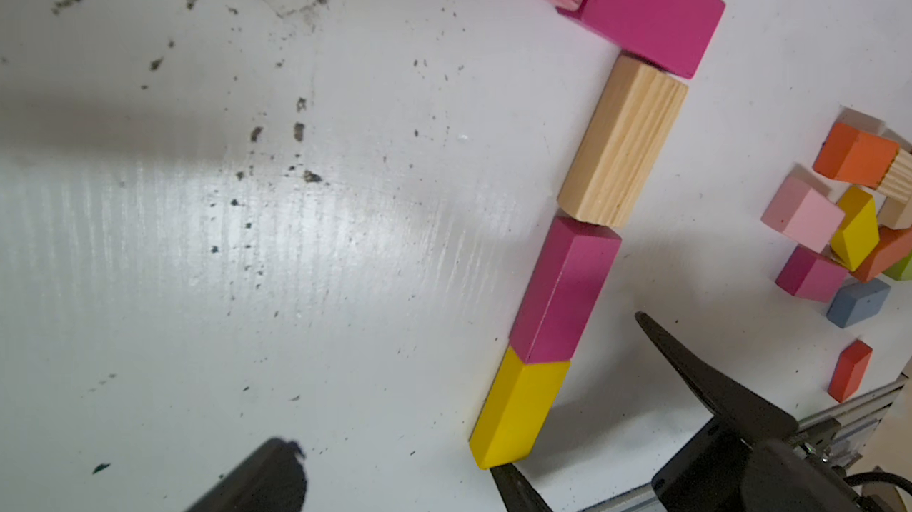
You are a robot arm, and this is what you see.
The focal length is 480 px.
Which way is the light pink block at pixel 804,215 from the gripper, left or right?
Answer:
right
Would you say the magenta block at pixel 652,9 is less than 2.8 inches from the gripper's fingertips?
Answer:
nope
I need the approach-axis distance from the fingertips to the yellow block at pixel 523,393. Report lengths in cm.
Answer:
9.2
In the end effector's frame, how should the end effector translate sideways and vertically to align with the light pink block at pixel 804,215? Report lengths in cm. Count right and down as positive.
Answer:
15.8, 4.6
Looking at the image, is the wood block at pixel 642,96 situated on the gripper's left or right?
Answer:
right
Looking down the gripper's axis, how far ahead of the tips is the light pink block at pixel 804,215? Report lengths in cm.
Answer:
17.7
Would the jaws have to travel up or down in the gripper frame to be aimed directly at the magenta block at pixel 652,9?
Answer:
up
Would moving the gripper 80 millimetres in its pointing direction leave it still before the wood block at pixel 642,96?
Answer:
yep
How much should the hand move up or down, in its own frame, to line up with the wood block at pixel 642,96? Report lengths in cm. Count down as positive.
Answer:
-3.9
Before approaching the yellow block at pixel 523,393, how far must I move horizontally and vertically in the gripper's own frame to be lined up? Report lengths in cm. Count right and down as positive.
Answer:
-0.2, 8.4
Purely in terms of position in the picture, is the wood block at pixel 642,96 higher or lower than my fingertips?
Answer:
higher
